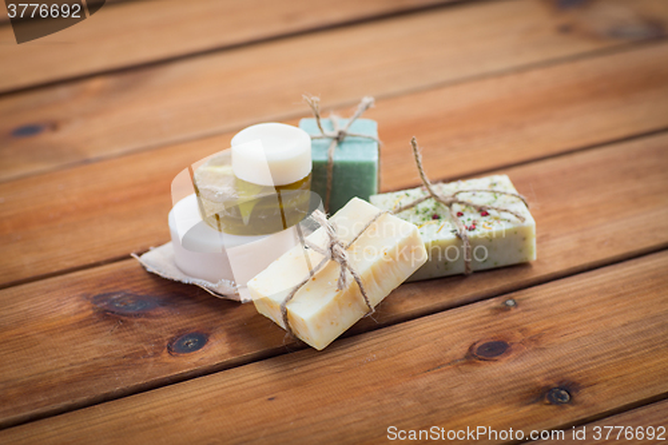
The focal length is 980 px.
| Euclidean distance the white round soap @ <221, 247> to the beige soap bar with herbs @ <321, 290> | 6 cm |
| viewer distance to the soap bar wrapped with string @ <342, 155> | 48 cm |
| the surface at <433, 100> camera range | 62 cm |
| depth reading for the beige soap bar with herbs @ <321, 290> | 43 cm |
| closer one (the white round soap @ <221, 247>, the surface at <503, 163>) | The white round soap @ <221, 247> |
| depth to the green herbal soap bar @ <482, 226> | 47 cm |
